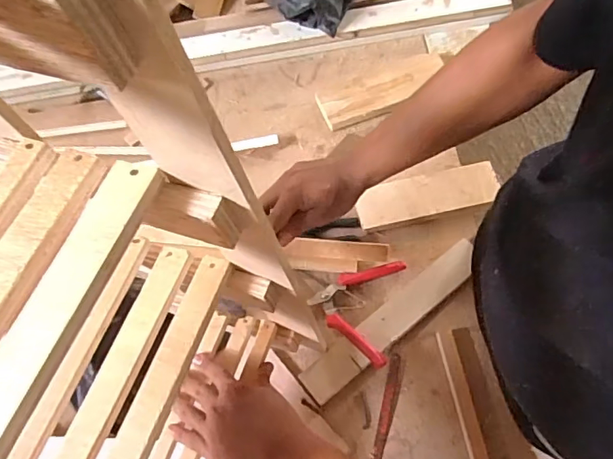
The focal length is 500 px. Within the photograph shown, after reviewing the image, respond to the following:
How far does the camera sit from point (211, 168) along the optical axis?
292 mm

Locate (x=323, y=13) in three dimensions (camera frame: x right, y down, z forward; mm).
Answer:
(29, -368, 856)

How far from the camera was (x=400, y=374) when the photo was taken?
0.650 meters

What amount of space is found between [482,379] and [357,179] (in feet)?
1.016

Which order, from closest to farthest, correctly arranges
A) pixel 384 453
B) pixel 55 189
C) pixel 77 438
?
1. pixel 55 189
2. pixel 77 438
3. pixel 384 453

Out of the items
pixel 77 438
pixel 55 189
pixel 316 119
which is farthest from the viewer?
pixel 316 119

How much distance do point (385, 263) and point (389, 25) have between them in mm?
454

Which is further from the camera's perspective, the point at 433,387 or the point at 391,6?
the point at 391,6

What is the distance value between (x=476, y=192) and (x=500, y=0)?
15.32 inches

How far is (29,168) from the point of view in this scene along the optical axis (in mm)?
339

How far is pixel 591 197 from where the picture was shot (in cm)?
36.2

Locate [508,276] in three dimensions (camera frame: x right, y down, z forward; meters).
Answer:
(0.201, 0.047, 0.492)

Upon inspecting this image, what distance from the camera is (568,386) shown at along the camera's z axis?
38.3 centimetres

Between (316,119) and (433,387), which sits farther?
(316,119)

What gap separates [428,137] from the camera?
21.25 inches

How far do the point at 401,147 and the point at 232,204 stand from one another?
11.17 inches

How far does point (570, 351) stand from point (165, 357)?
12.82 inches

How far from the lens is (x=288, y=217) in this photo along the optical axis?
0.590 m

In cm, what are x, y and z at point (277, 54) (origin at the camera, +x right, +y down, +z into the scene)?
(-5.2, -32.0, 92.2)

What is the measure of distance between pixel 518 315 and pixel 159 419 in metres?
0.332

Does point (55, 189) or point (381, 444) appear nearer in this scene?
point (55, 189)

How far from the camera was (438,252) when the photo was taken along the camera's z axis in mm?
721

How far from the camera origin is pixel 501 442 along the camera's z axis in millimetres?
604
